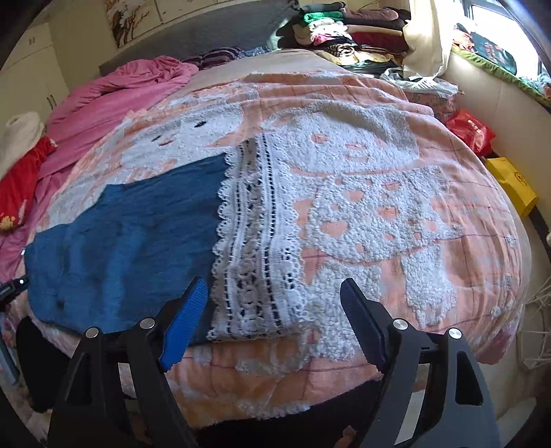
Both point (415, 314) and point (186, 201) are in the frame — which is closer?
point (415, 314)

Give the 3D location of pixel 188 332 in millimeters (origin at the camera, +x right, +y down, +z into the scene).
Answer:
(-39, 48, 82)

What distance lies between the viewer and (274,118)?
32.8cm

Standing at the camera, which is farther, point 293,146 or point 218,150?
point 218,150

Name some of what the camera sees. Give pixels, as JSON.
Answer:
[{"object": "lace hem", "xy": [255, 241]}]

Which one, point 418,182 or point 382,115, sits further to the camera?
point 382,115

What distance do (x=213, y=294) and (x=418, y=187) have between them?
222 mm

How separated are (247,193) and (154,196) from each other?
125 millimetres

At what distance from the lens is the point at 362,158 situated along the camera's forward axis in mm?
227

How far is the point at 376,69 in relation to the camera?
1102 mm

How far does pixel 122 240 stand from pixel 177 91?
3.418 ft

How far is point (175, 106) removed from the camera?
1.629ft

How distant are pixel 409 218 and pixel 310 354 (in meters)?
0.14

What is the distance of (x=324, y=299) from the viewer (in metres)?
0.13

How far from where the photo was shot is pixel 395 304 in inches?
4.66

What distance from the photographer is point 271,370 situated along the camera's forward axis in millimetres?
114

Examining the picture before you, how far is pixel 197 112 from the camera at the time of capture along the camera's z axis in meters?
0.44

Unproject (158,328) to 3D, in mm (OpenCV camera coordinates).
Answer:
(-45, 40, 68)
